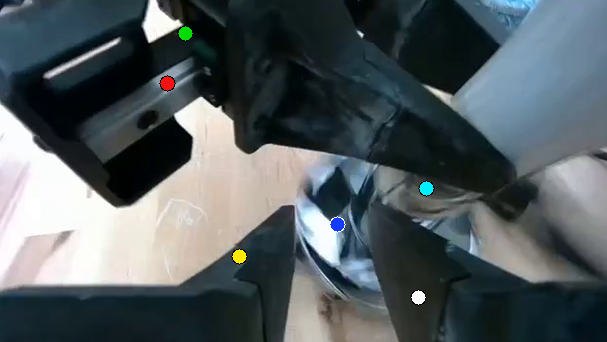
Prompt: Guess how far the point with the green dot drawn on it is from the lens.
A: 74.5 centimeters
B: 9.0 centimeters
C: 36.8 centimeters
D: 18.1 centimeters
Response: B

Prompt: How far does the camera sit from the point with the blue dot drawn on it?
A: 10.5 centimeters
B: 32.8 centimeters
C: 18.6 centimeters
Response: C

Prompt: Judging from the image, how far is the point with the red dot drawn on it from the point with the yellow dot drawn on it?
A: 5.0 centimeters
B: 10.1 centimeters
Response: A

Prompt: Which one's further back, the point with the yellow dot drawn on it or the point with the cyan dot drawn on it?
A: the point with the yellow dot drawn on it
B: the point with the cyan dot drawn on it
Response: B

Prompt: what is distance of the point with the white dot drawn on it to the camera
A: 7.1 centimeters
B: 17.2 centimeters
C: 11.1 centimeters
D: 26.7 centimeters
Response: A

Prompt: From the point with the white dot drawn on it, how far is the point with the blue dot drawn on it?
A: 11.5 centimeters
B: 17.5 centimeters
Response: A

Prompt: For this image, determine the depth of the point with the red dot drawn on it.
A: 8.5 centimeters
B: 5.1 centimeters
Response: A

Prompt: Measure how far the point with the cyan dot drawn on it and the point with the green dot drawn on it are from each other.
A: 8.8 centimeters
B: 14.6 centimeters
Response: A

